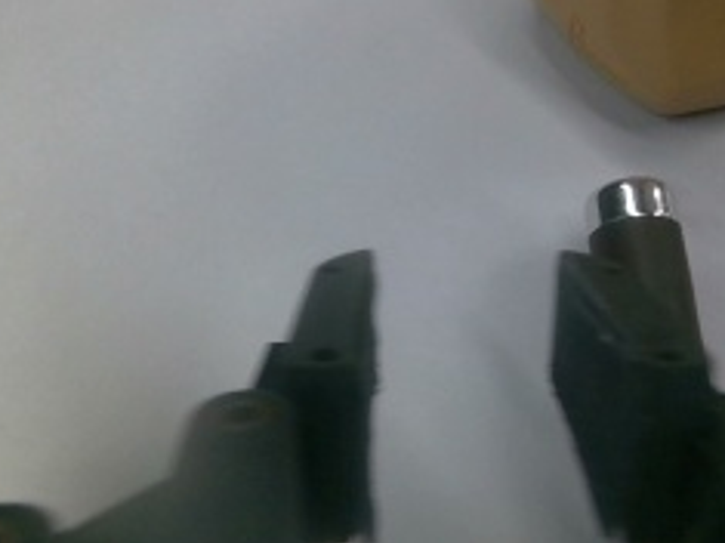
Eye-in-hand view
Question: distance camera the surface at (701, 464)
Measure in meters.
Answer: 0.068 m from the camera.

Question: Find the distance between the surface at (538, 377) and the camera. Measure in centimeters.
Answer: It's roughly 14.1 cm from the lens.

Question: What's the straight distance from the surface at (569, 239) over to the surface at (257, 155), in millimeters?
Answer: roughly 87 mm

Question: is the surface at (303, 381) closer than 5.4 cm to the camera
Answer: nope

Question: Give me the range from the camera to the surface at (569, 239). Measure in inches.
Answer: It's 6.0 in away.

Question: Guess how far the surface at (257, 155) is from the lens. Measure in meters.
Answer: It's roughly 0.186 m from the lens.

